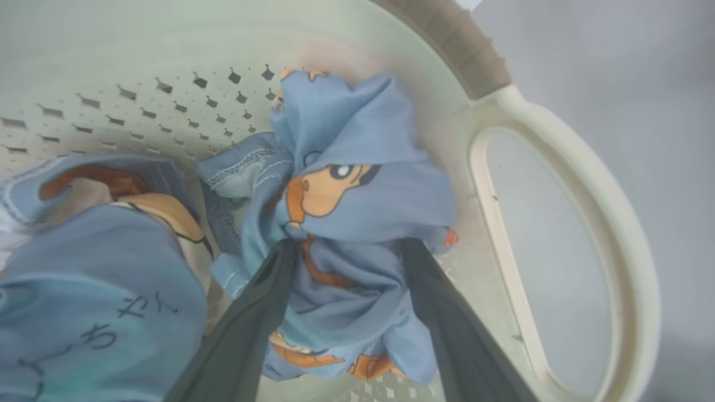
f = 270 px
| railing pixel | Railing not found. |
| the spot at (598, 293) depth from viewpoint | 0.24 metres. |
| clothes pixel | (362, 162) |
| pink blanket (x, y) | Not in the image. |
| depth to the spot at (538, 121) | 0.06 metres. |
